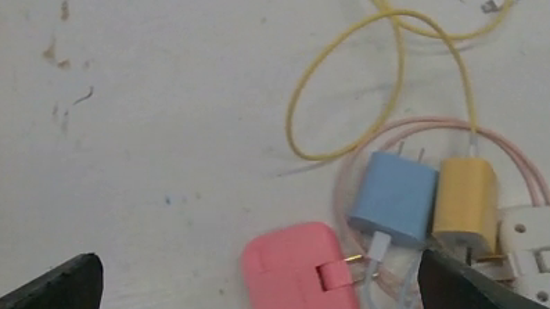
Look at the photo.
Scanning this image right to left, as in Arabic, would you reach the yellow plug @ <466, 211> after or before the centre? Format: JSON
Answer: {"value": "before"}
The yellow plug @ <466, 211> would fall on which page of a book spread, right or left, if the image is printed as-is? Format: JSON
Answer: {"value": "right"}
